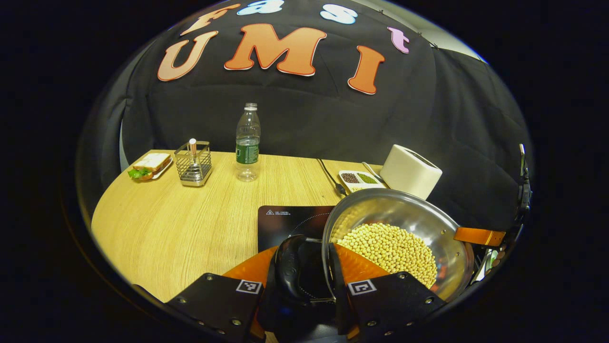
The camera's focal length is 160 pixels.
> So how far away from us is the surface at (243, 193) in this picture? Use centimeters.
35.5 cm
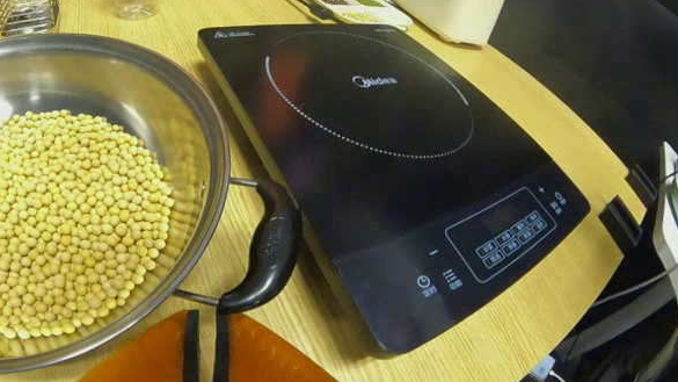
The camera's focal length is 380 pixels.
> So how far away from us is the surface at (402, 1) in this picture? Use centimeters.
62.1 cm
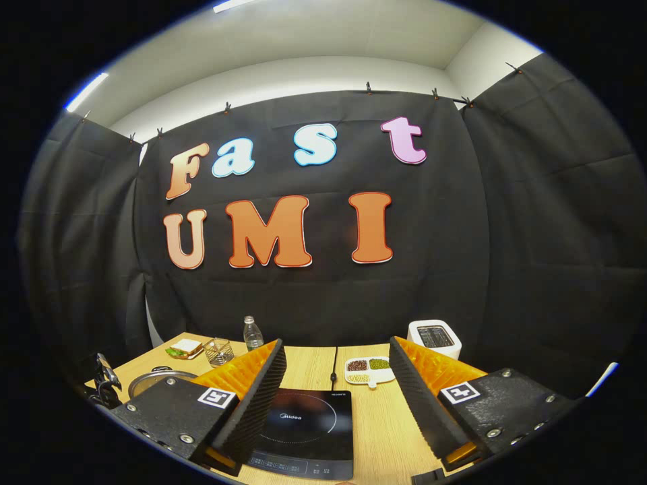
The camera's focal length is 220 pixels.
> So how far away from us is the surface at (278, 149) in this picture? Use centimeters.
85.7 cm
